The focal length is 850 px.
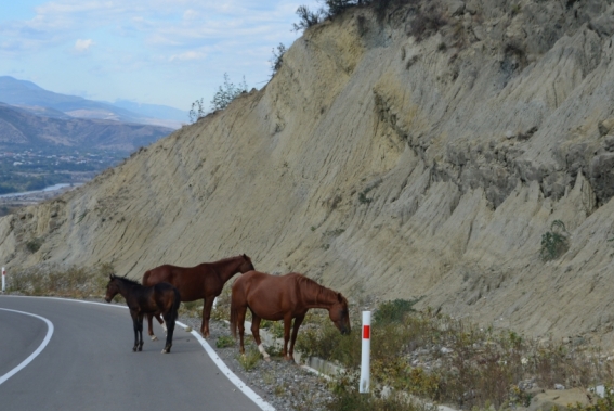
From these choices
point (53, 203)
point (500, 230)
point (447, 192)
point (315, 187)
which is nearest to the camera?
point (500, 230)

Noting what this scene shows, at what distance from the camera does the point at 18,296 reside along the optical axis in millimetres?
35036

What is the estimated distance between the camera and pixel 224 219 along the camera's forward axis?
36.1 meters

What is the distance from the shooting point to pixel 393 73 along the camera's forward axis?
30.7 m

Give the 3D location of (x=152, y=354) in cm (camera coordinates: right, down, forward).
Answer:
(-288, 276, 1588)

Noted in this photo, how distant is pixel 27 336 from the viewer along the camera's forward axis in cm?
1963

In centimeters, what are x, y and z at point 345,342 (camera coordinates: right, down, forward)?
(62, 217, 1346)

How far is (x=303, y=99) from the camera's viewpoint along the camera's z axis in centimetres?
3723

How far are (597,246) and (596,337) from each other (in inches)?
118

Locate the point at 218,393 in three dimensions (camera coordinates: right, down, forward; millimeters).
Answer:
(-1204, 2543, 11533)

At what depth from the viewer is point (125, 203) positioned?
43.0 meters

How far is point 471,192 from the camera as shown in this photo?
22053mm

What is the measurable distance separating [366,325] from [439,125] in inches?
661

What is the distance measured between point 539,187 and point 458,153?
4.53m

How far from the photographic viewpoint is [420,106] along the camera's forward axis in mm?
28534

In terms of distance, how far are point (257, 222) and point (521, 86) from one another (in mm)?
14385

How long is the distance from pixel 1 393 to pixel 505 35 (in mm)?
18229

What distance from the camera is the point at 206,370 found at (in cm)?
1371

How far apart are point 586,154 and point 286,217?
1737 centimetres

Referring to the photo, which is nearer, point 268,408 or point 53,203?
point 268,408

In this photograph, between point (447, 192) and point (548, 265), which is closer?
point (548, 265)

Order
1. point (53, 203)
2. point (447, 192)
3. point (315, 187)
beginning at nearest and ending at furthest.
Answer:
point (447, 192)
point (315, 187)
point (53, 203)
